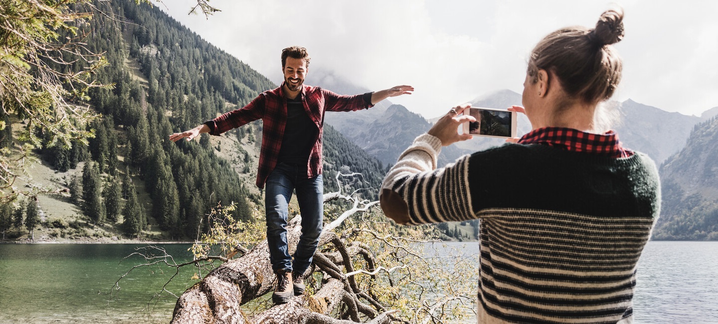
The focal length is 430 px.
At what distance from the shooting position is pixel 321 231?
432 centimetres

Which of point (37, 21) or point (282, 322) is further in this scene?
point (37, 21)

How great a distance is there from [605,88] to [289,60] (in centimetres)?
321

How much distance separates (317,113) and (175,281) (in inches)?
1292

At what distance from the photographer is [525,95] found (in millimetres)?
1413

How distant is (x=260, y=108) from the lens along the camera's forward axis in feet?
14.2

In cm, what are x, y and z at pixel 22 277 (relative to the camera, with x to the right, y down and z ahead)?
(-3354, 1154, 4266)

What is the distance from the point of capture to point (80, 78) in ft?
22.0

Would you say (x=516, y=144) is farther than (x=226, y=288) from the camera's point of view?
No

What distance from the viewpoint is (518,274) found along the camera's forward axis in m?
1.23

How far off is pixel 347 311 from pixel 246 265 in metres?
3.83

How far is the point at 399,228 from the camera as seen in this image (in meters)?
24.1

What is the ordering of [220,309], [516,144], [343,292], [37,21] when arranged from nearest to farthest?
[516,144], [220,309], [37,21], [343,292]

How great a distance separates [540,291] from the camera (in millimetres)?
1219

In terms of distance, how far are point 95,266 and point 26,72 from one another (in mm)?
57677

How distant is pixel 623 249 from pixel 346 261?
21.3 ft

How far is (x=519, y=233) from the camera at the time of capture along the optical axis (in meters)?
1.20

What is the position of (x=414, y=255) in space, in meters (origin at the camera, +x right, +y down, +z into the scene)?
(1.39, 2.35, 10.78)

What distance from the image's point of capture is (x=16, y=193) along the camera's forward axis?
6113 mm

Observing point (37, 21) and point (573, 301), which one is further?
point (37, 21)

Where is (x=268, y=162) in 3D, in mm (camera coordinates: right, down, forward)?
(-876, 7, 4145)

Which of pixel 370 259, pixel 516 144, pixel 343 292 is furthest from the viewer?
pixel 370 259

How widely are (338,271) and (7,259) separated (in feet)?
241
